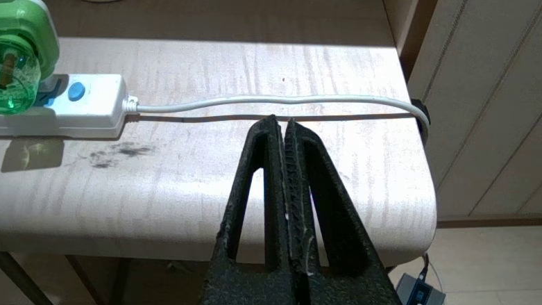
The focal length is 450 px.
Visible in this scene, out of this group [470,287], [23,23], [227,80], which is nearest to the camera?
[23,23]

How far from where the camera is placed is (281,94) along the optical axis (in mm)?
408

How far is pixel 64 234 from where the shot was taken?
0.337 m

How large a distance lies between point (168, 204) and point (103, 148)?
7.8 centimetres

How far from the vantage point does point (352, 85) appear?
1.373 ft

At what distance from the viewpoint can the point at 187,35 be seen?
1.528 feet

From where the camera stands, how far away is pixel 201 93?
406mm

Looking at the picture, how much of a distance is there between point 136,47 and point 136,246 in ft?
0.691

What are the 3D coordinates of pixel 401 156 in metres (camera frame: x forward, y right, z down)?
(0.365, 0.103, 0.003)

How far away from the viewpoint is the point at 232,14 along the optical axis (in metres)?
0.494

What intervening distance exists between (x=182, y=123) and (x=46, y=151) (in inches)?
4.43

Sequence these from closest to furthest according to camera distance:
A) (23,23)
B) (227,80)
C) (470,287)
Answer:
(23,23), (227,80), (470,287)

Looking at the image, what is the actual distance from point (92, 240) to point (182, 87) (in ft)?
0.517

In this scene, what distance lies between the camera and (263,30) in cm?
47.4

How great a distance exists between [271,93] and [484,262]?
38.27 inches

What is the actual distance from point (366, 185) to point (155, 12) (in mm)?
308

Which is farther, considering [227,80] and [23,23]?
[227,80]

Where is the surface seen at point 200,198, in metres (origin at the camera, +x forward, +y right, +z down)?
(0.333, -0.054, 0.034)

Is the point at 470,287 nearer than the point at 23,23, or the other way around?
the point at 23,23

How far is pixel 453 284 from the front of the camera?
111.5 centimetres

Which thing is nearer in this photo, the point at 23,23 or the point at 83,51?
the point at 23,23

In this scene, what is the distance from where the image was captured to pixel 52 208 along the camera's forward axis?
330 millimetres

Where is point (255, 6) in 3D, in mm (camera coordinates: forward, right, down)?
(505, -19, -164)
